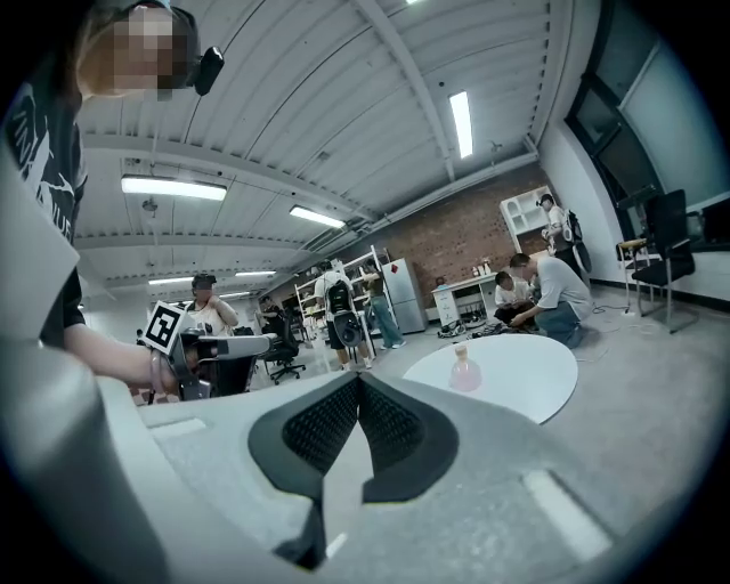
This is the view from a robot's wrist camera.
Q1. I want to know how far point [342, 283] is from the container at pixel [461, 371]. Tell me briefly.
A1. That's roughly 1.90 meters.

Q2. I want to know how far point [372, 138] is from point [382, 249]. Tell me briefly.
A2. That's roughly 2.50 meters.

Q3. I want to know how far point [251, 272] is from point [237, 197]. Tell me briefly.
A3. That's roughly 2.91 meters.

Q4. I want to know how far point [215, 211] is from point [240, 162]. Tell me briefly.
A4. That's roughly 1.15 meters.

